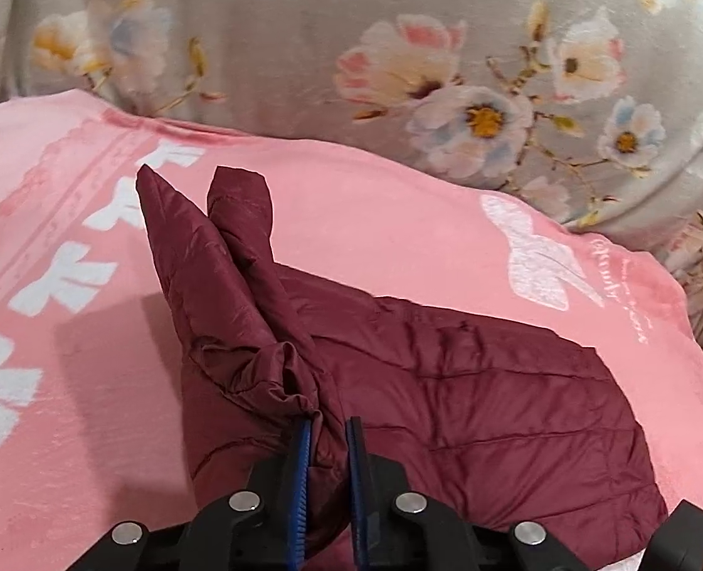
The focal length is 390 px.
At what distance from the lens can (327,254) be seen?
454 mm

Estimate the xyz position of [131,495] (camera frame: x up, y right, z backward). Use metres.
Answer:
(-0.130, -0.139, -0.188)

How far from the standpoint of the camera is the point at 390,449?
0.722 feet

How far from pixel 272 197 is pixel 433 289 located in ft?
0.80

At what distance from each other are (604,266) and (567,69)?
0.40m

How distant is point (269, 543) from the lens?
6.3 centimetres

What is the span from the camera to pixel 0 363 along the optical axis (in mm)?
213

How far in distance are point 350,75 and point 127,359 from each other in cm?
48.7

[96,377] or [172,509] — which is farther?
[96,377]

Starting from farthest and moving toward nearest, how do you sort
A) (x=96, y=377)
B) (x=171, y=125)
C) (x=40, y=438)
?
(x=171, y=125) → (x=96, y=377) → (x=40, y=438)

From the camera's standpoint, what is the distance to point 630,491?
8.88 inches

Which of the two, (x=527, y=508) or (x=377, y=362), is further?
(x=377, y=362)

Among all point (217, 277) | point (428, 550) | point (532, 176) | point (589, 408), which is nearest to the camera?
point (428, 550)

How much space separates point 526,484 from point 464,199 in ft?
1.75

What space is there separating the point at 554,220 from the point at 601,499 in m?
0.64

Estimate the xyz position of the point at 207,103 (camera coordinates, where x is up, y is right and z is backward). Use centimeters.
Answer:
(30.8, -23.1, -55.7)

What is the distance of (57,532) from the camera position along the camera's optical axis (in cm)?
14.7

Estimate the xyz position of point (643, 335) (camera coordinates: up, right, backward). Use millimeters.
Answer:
(-70, 513, -528)

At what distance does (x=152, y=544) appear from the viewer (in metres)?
0.06

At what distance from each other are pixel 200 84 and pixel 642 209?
0.88 meters

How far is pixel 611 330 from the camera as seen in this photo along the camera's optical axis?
502mm

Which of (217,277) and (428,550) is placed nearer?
(428,550)

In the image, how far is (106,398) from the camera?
23.4 centimetres
